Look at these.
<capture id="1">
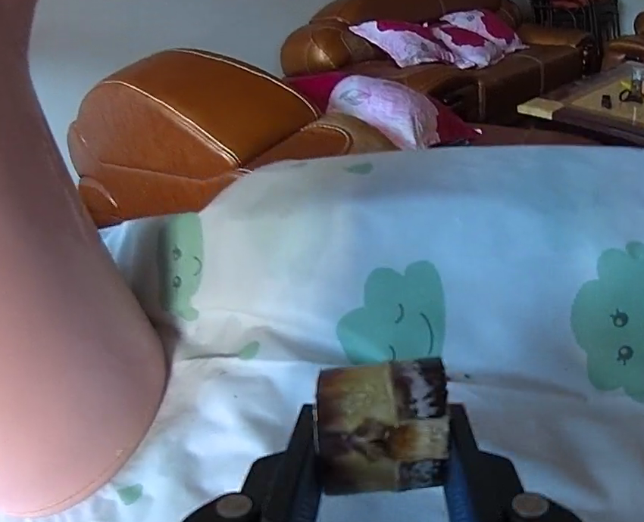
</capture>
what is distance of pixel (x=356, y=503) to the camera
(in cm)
From the viewpoint of this photo, pixel (x=356, y=503) is 13.8 cm away.

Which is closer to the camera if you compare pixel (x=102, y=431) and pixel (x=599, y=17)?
Weighing pixel (x=102, y=431) against pixel (x=599, y=17) for camera distance, the nearer is pixel (x=102, y=431).

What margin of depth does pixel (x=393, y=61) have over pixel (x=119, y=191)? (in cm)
The depth gap between pixel (x=119, y=191) and the farther pixel (x=393, y=61) is 66.0 cm.

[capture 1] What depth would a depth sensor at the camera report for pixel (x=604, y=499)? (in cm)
The image puts pixel (x=604, y=499) at a depth of 11.8 cm.

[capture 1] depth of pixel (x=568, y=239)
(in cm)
Pixel (x=568, y=239) sits 16.7 cm from the camera.

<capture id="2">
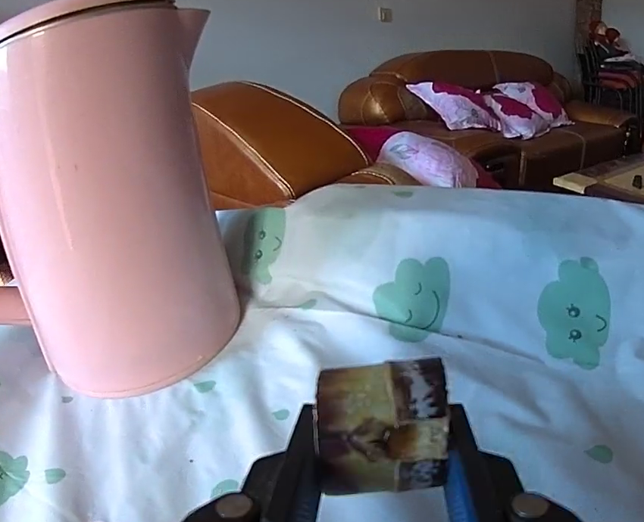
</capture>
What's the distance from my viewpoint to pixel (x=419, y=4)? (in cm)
Relative to the camera, pixel (x=419, y=4) sits at a depth of 262.1 cm.

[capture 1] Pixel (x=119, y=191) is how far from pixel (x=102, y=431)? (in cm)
Measured in 3D, the distance from pixel (x=102, y=431) to pixel (x=119, y=191) is 139.9 cm.

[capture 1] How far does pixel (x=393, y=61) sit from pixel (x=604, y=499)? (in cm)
The segment joining pixel (x=604, y=499) and pixel (x=393, y=61) has a length of 222.6 cm.

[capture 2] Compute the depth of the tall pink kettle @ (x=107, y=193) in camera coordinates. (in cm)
The image puts the tall pink kettle @ (x=107, y=193) at a depth of 21.3 cm.

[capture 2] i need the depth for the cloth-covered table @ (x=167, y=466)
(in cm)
The scene depth at the cloth-covered table @ (x=167, y=466) is 19.2 cm.

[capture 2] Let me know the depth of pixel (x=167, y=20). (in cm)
Along the camera's viewing axis, pixel (x=167, y=20) is 21.1 cm out.

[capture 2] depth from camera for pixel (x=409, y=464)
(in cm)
The distance between the lens and pixel (x=409, y=464) is 9.1 cm.

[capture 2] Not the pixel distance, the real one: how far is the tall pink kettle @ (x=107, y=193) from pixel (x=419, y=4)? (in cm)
distance from the tall pink kettle @ (x=107, y=193) to pixel (x=419, y=4) is roughly 299.5 cm

